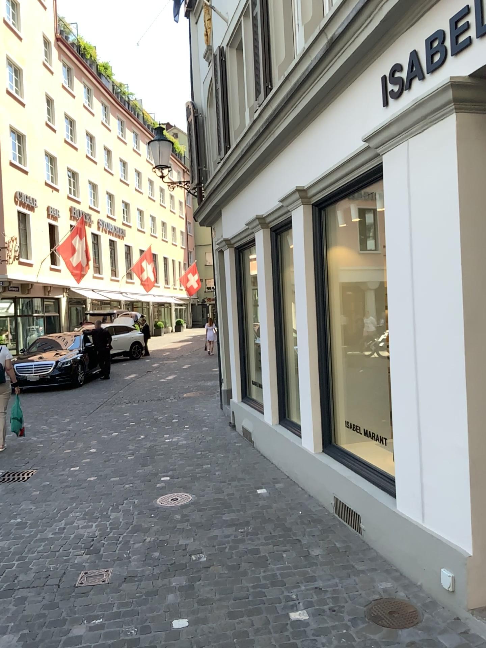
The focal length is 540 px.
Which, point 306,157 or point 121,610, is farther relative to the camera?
point 306,157

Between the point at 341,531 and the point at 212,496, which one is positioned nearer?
the point at 341,531

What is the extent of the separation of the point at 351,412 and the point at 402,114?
2.73 m

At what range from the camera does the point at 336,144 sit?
12.9 ft

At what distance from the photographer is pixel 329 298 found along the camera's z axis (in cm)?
480

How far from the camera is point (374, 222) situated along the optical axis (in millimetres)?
4742

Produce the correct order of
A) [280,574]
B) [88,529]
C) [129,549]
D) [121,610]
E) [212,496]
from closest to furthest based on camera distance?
[121,610] < [280,574] < [129,549] < [88,529] < [212,496]

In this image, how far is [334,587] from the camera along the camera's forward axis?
10.3ft

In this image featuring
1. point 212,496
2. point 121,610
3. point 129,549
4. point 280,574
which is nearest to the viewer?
point 121,610

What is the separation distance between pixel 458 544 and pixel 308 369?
2274 millimetres

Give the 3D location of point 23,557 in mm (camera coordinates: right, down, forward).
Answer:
(-1597, 1695, 3912)

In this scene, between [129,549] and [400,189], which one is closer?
[400,189]

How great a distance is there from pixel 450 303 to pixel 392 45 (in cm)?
157

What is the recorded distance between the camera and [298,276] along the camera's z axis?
4.86 metres

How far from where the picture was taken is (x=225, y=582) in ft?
10.8

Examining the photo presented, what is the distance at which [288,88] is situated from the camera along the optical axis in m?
4.38

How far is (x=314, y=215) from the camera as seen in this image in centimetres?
475

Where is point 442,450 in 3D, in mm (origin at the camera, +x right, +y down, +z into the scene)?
(1048, 677, 2854)

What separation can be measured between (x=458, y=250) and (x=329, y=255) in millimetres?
2178

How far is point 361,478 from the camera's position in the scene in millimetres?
3861

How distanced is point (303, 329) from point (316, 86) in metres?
2.02

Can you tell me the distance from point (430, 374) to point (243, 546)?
1825 mm

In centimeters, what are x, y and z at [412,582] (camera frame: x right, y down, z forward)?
(98, 151, 314)
